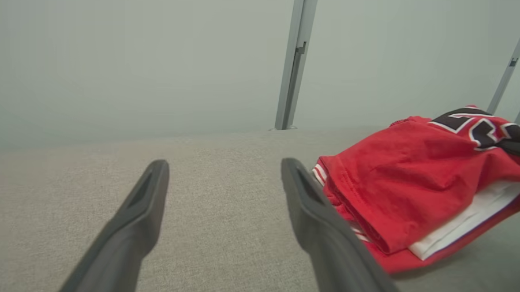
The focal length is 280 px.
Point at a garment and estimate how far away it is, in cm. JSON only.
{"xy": [426, 173], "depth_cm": 26.1}
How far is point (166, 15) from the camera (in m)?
0.650
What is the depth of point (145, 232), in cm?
7.4
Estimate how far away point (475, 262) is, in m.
0.274
